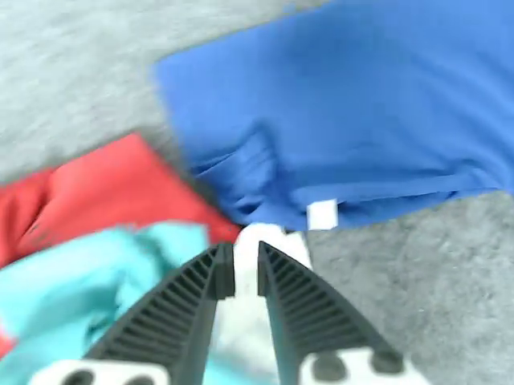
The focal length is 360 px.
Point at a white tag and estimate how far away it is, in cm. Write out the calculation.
Pixel: (322, 212)
Opposite edges: (321, 201), (323, 229)
Size in pixels = sqrt((323 - 321)^2 + (229 - 201)^2) = 28 px
True size: about 1.7 cm
Distance from the camera = focal length * true size / size in pixels = 360 * 1.7 / 28 = 21.9 cm
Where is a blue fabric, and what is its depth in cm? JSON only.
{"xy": [65, 293], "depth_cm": 19.8}
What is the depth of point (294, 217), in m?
0.219
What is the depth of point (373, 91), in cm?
23.8
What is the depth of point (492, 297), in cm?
25.0
